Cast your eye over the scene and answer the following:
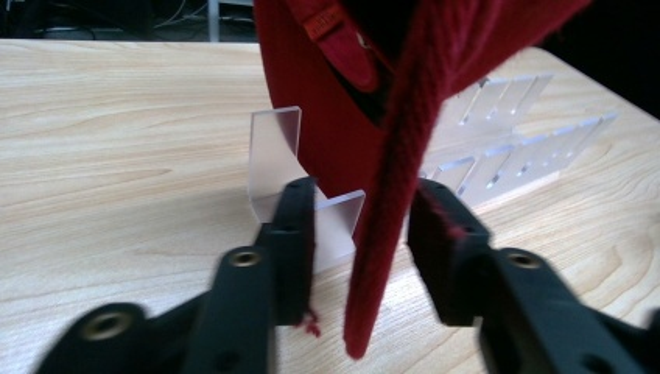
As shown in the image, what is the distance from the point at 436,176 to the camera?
18.7cm

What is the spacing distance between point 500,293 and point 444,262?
0.64 inches

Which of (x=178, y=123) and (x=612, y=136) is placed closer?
(x=178, y=123)

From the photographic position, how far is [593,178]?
358 mm

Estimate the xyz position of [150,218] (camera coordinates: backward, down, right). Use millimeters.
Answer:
(-204, 19, -109)

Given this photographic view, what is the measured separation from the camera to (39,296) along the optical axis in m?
0.159

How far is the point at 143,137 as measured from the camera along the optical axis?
9.81 inches

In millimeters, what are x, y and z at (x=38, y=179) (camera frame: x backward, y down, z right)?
(-202, -4, -176)

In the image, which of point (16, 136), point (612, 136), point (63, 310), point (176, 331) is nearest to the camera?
point (176, 331)

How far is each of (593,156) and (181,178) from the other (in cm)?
44.6

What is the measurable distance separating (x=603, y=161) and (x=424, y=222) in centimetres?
42.1

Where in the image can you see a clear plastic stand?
[276,151]

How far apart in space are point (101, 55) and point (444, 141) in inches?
12.95

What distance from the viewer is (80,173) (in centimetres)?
21.4

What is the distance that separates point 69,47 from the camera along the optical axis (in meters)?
0.306

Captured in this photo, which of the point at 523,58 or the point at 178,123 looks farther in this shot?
the point at 523,58

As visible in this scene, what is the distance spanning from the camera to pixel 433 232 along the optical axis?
8.8cm

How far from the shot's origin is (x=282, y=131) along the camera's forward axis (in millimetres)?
186
